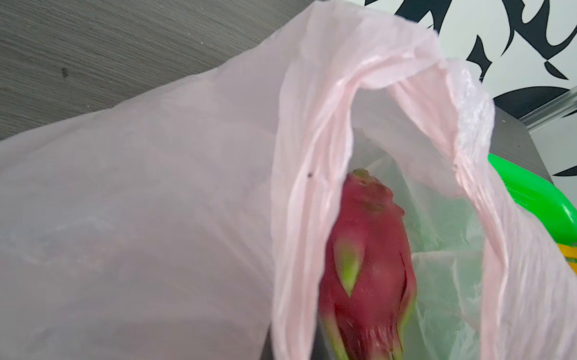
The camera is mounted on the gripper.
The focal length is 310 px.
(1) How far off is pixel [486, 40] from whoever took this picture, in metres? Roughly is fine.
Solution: 0.62
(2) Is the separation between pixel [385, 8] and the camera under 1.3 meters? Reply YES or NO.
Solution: YES
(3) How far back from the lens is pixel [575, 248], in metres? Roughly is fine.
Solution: 0.40
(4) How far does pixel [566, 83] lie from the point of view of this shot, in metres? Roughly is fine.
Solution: 0.72
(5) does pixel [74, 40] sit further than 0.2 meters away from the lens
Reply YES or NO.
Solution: YES
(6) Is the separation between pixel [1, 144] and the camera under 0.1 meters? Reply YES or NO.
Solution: NO
